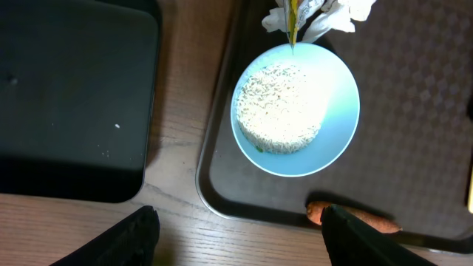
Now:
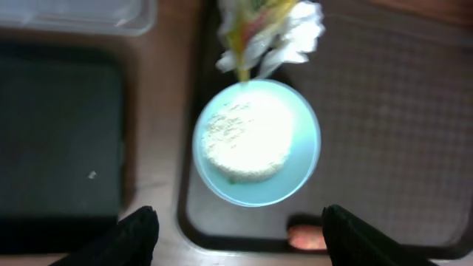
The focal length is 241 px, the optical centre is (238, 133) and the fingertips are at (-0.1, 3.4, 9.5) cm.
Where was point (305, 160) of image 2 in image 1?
[338, 137]
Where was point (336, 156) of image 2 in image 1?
[368, 137]
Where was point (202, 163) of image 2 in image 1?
[234, 125]
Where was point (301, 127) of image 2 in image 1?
[340, 101]
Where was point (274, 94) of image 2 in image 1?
[319, 62]
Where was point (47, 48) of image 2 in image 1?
out of view
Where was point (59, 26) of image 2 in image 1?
out of view
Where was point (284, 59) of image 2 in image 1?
[333, 25]
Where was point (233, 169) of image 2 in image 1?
[264, 136]
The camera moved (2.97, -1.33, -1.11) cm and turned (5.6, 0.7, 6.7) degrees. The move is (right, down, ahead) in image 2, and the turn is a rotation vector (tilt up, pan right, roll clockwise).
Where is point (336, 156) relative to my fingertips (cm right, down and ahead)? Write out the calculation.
In image 1: (368, 137)
Lens distortion: small
With the camera's turn undone = (368, 137) rotated by (-5.6, -0.7, -6.7) degrees = (366, 145)
Disparity in x = 366 - 336 = 30 px
Pixels from centre = 366 - 238 = 128 px
Depth = (focal length · move right - pixels from centre · move ahead) / disparity = (241 · 2.97 - 128 · (-1.11)) / 30 = (715.77 - (-142.08)) / 30 = 857.85 / 30 = 28.6 cm
Right of the camera = (x - centre x) · depth / focal length = (336 - 238) · 28.6 / 241 = 11.6 cm
Down from the camera = (y - centre y) · depth / focal length = (156 - 133) · 28.6 / 241 = 2.7 cm
Offset = (right, down, depth) - fingertips = (11.6, 2.7, 28.6) - (-0.1, 3.4, 9.5) = (11.7, -0.7, 19.1) cm
Would the fingertips close on that exact spot? no
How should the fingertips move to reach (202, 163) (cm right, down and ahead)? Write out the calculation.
In image 1: (234, 125)
Lens distortion: small
With the camera's turn undone = (234, 125) rotated by (-5.6, -0.7, -6.7) degrees = (232, 149)
Disparity in x = 232 - 202 = 30 px
Pixels from centre = 232 - 238 = -6 px
Depth = (focal length · move right - pixels from centre · move ahead) / disparity = (241 · 2.97 - (-6) · (-1.11)) / 30 = (715.77 - 6.66) / 30 = 709.11 / 30 = 23.6 cm
Right of the camera = (x - centre x) · depth / focal length = (202 - 238) · 23.6 / 241 = -3.5 cm
Down from the camera = (y - centre y) · depth / focal length = (163 - 133) · 23.6 / 241 = 2.9 cm
Offset = (right, down, depth) - fingertips = (-3.5, 2.9, 23.6) - (-0.1, 3.4, 9.5) = (-3.4, -0.5, 14.1) cm
Would the fingertips close on that exact spot? no
